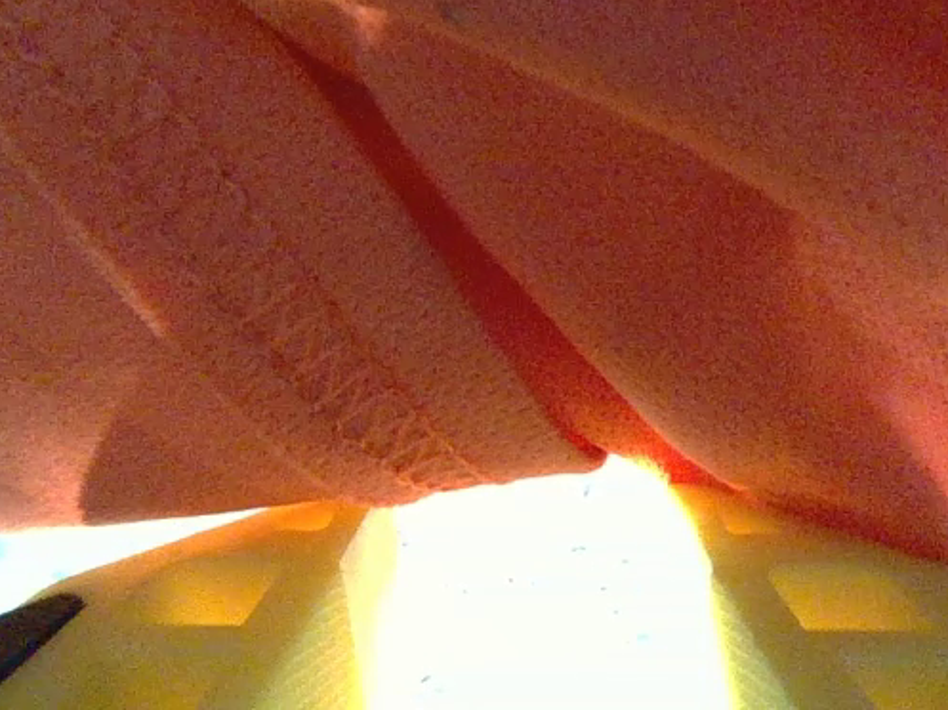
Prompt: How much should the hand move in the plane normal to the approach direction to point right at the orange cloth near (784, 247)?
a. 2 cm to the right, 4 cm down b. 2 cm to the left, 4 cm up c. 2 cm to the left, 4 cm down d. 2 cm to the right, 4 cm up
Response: d

